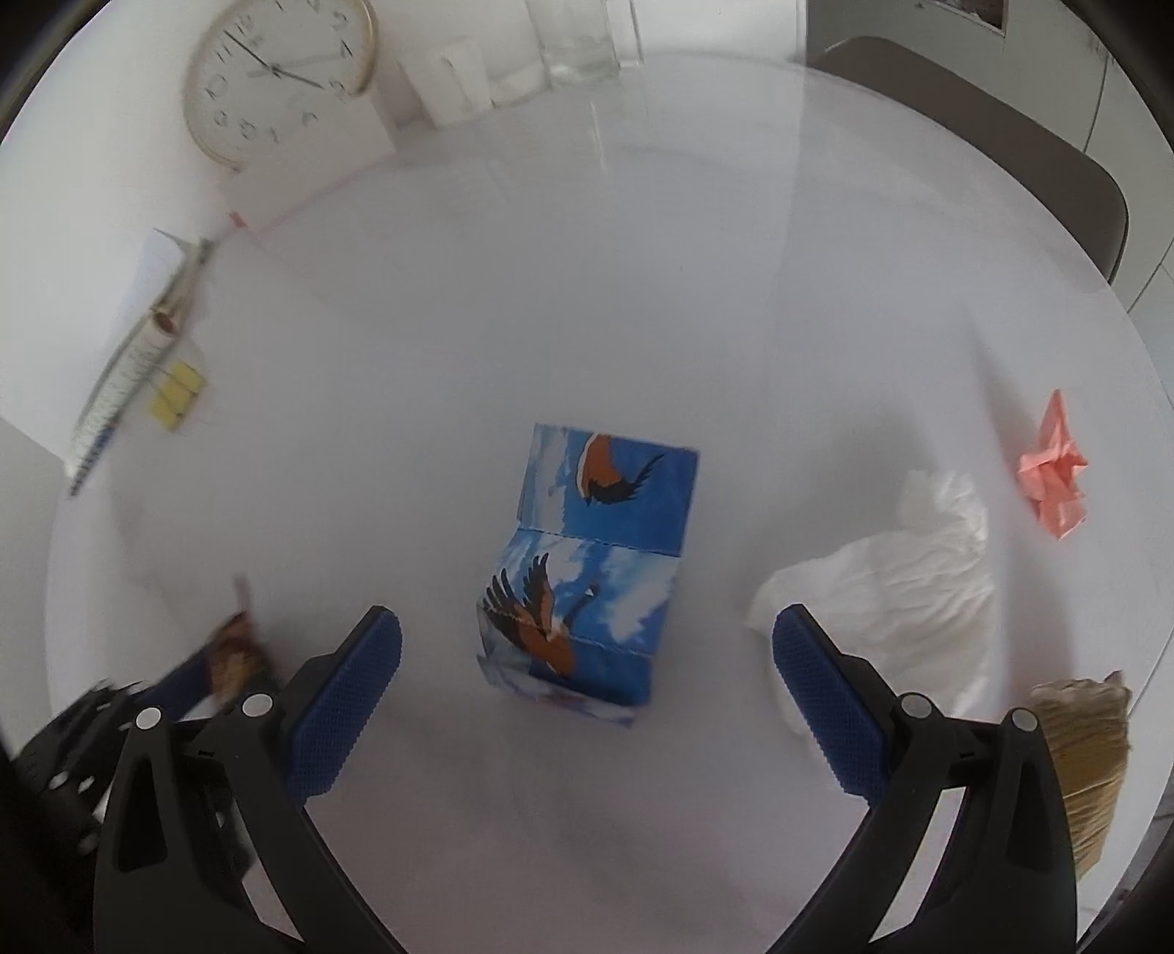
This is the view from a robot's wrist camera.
<question>Looking at this image, is the crumpled white tissue placed to the right or the left of the blue bird-print carton at (594, 573)? Return JSON.</question>
<answer>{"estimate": "right"}</answer>
<question>Robot gripper fingers open to 2 cm: is the blue bird-print carton at (594, 573) narrow enough to fit between them? Return JSON.</question>
<answer>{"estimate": false}</answer>
